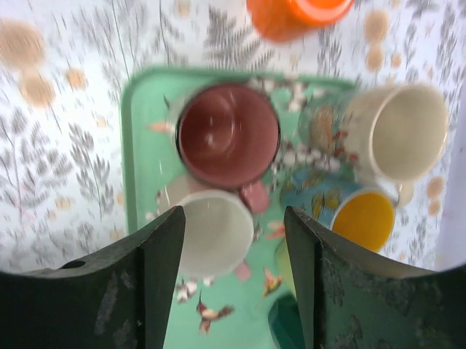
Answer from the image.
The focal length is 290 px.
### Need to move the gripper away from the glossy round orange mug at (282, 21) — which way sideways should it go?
left

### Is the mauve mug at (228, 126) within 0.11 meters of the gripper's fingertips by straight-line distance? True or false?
false

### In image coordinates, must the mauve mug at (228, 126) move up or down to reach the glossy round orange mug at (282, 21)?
up

